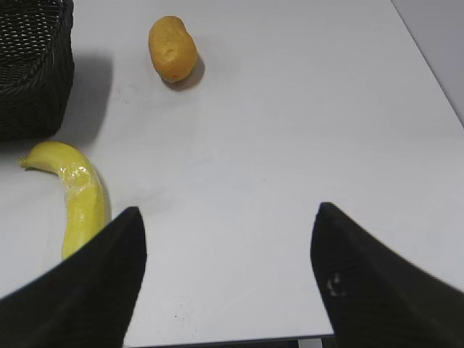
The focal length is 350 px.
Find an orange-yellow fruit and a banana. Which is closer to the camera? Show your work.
Orange-yellow fruit: pixel (172, 48), depth ≈ 44.0 cm
Banana: pixel (76, 203), depth ≈ 34.1 cm
Compare the depths: 34.1 < 44.0
Closer to the camera: banana
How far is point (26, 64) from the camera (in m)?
0.510
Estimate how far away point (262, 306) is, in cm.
30.0
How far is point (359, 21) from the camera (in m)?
0.516
